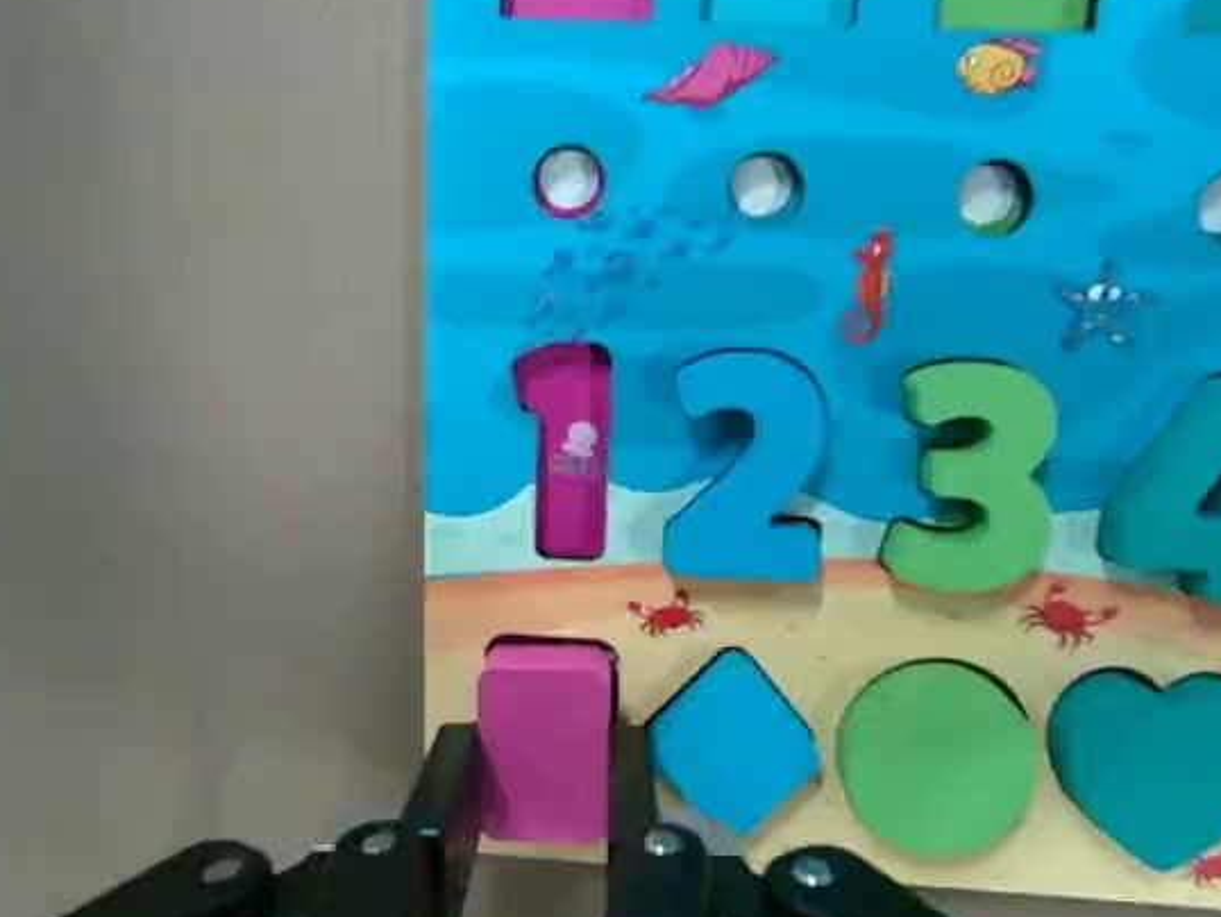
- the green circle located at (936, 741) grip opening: 0.035 meters
